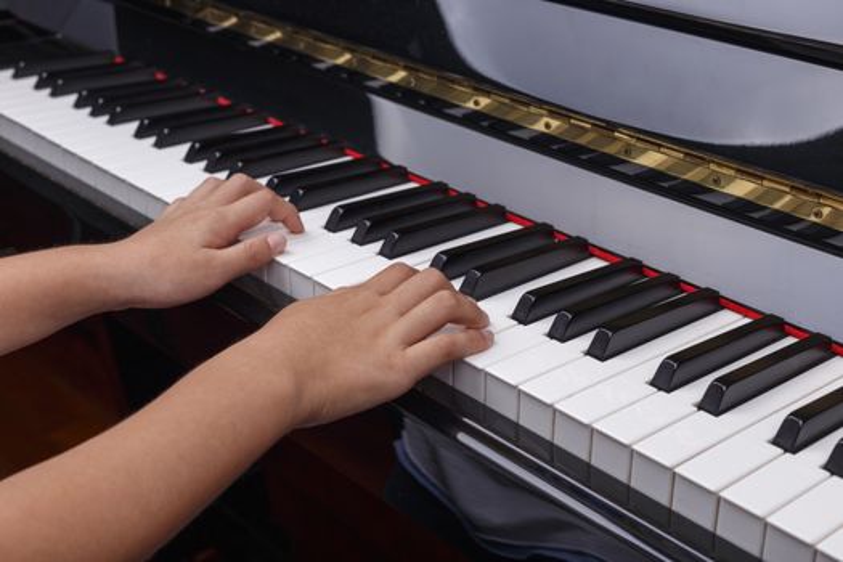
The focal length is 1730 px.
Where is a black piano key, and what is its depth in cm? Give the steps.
Location: (765, 374)
Opposite edges: (700, 407), (830, 341)
Size in the image = sqrt((830 - 700)^2 + (407 - 341)^2) = 146 px
Actual size: about 7.9 cm
Distance = focal length * actual size / size in the image = 1730 * 7.9 / 146 = 93.6 cm
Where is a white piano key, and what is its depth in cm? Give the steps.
Location: (358, 268)
Opposite edges: (291, 276), (496, 232)
Size in the image = sqrt((496 - 291)^2 + (276 - 232)^2) = 210 px
Actual size: about 12.8 cm
Distance = focal length * actual size / size in the image = 1730 * 12.8 / 210 = 105.4 cm
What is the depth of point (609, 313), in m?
1.010
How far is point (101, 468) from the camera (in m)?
0.893
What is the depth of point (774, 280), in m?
1.000
